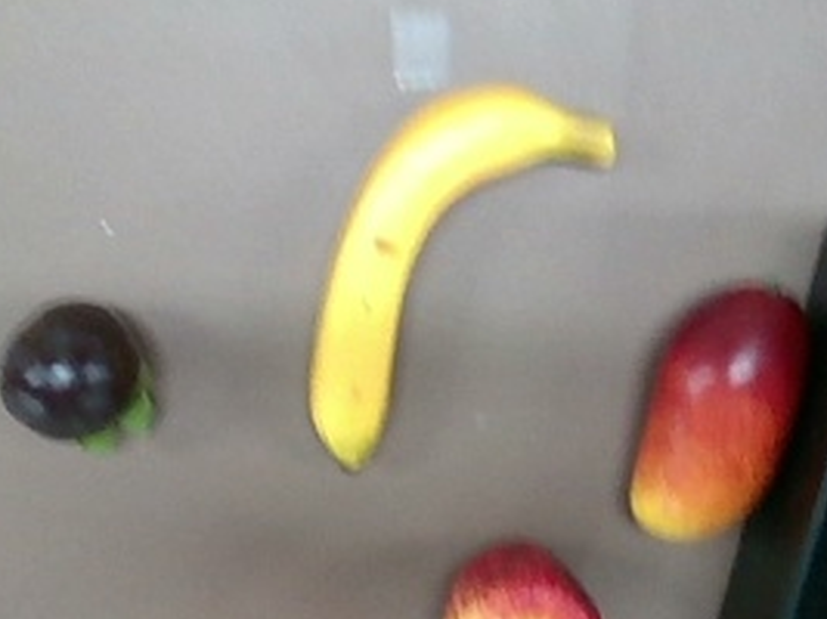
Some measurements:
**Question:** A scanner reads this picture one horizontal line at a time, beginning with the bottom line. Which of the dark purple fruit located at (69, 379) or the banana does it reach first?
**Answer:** The dark purple fruit

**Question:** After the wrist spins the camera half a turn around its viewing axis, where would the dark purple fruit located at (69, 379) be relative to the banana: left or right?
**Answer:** Right

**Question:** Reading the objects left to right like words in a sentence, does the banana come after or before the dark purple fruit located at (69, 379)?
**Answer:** After

